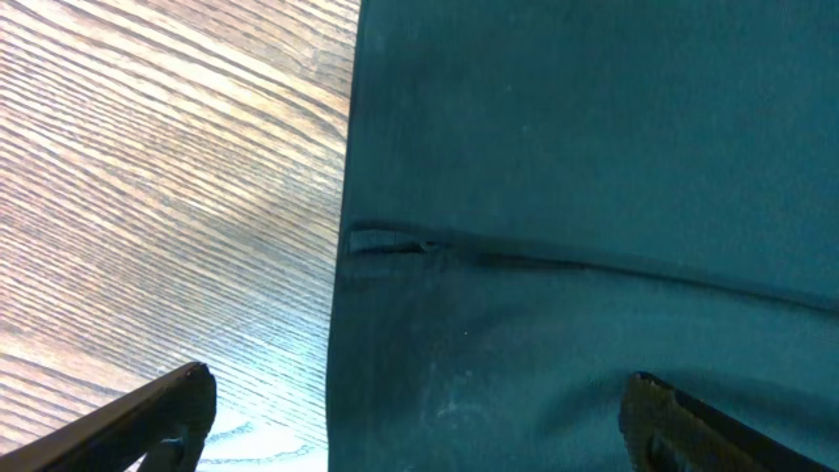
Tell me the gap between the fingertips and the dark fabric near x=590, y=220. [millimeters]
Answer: 130 mm
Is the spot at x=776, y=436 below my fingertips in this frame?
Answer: yes
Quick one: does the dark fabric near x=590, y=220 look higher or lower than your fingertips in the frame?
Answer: higher
